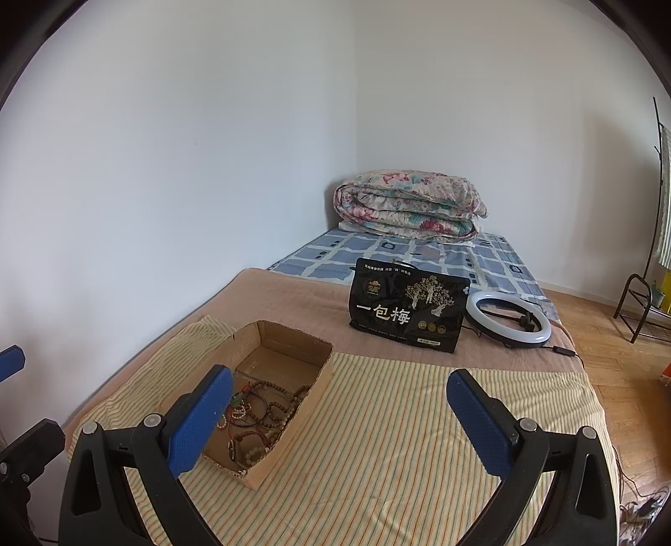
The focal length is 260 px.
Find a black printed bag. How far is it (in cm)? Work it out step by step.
Pixel: (399, 302)
Edge pixels: (350, 291), (463, 317)
Apparent span = sqrt((463 - 350)**2 + (317 - 291)**2) = 116 px
Physical span ~ 23.3 cm
Depth = focal length * physical span / apparent span = 260 * 23.3 / 116 = 52.2 cm
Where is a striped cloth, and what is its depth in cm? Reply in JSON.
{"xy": [383, 465], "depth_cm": 27.9}
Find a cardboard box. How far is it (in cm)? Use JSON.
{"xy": [271, 351], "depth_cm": 47.1}
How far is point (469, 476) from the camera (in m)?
0.24
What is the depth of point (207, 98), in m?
0.45
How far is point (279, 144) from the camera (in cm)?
79.2
